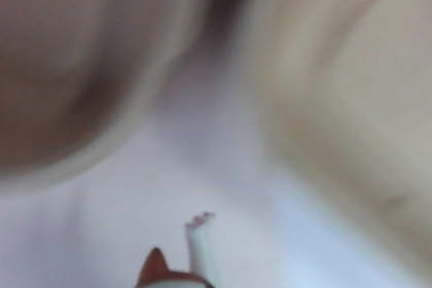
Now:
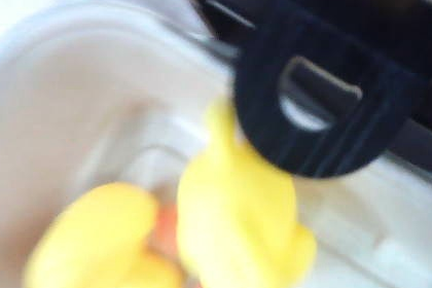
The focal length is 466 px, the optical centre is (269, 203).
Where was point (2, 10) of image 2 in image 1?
out of view
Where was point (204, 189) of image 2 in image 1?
out of view
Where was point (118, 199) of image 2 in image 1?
out of view
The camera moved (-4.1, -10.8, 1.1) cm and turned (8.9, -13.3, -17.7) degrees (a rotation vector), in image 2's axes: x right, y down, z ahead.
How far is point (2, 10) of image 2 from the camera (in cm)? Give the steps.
Match in image 1: out of view, so can't triangulate
Depth by eye ≈ 18.8 cm
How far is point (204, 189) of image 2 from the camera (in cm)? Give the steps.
Match in image 1: out of view, so can't triangulate
Depth by eye ≈ 12.8 cm
